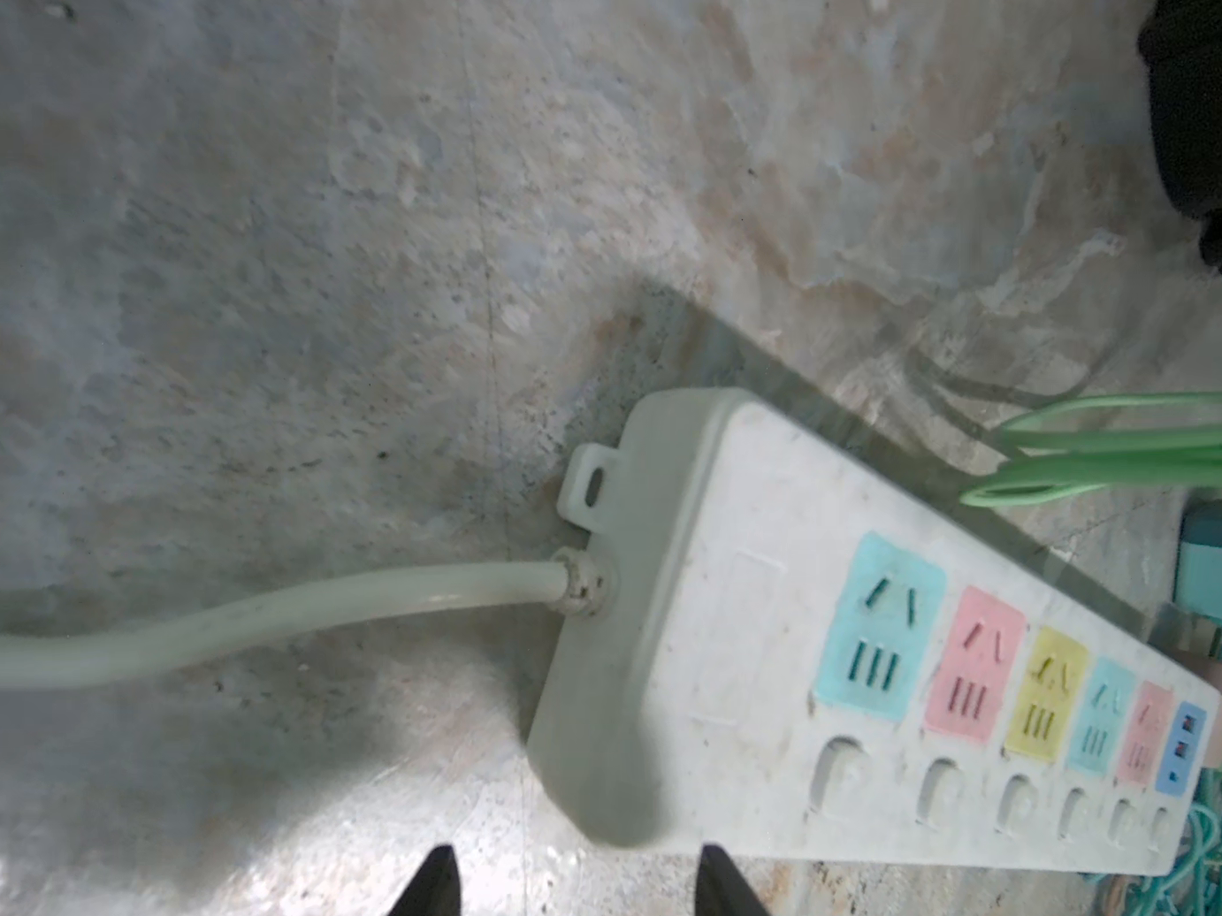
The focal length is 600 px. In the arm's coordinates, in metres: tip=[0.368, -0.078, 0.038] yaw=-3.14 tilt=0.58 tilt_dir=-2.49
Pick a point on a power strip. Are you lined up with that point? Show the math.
Power strip: at (822, 686)
Going straight down, the gripper lands at: (498, 781)
Error right in the picture ≈ 0.058 m
Error up in the picture ≈ 0.019 m
Picture right, in the arm's axes = (cos(yaw), sin(yaw)) = (cos(-3.14), sin(-3.14)) = (-1.000, -0.002)
Picture up, in the arm's axes = (-sin(yaw), cos(yaw)) = (0.002, -1.000)
Move = error right × picture right + error up × picture up = 0.058 × (-1.000, -0.002) + 0.019 × (0.002, -1.000) = (-0.058, -0.019) m
Goal = tip + move = (0.368, -0.078) + (-0.058, -0.019) = (0.310, -0.097) m
Distance to move = √((-0.058)² + (-0.019)²) = 0.061 m
Lined up (within 0.02 m)? 0.061 ≥ 0.02, so no
